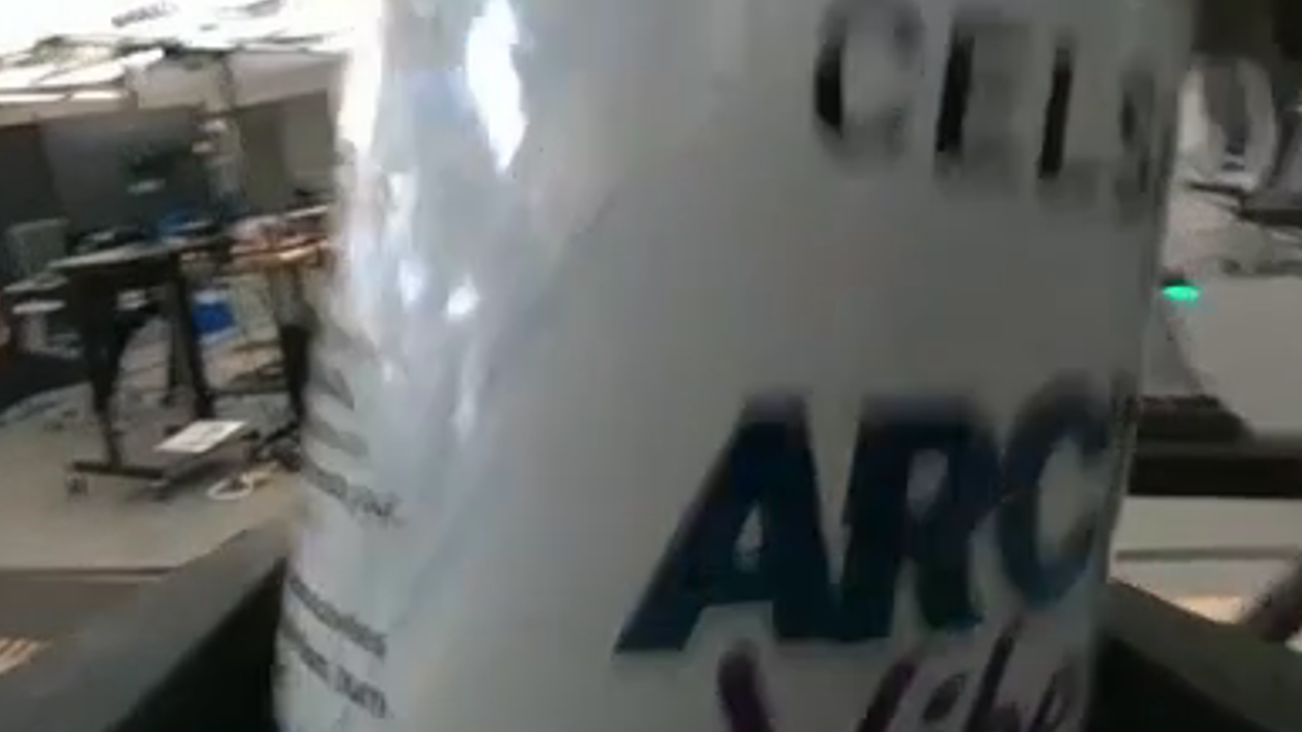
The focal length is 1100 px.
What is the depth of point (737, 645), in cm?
6.3
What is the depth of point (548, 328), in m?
0.063
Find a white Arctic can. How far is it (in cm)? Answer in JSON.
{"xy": [767, 72], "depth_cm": 5.9}
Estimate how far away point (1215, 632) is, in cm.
7.6
